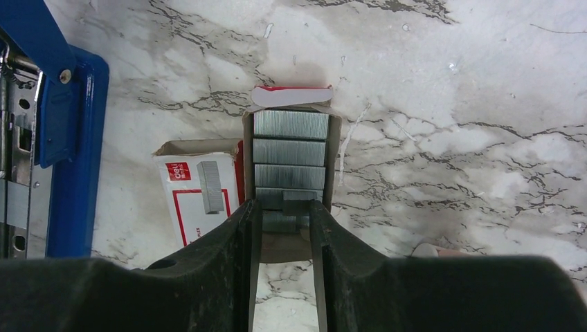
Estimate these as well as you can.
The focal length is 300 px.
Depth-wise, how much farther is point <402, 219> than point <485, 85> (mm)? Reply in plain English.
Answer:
29 mm.
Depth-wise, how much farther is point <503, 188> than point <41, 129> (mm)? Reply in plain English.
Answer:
37 mm.
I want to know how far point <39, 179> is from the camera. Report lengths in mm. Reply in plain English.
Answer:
It's 131 mm away.
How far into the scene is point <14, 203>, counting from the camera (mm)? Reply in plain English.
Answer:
I'd estimate 133 mm.
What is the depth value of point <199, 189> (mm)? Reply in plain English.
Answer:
The camera is 143 mm from point <199, 189>.
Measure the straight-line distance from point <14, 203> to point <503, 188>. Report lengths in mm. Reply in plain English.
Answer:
About 236 mm.
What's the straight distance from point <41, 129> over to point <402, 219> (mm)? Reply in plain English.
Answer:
~173 mm
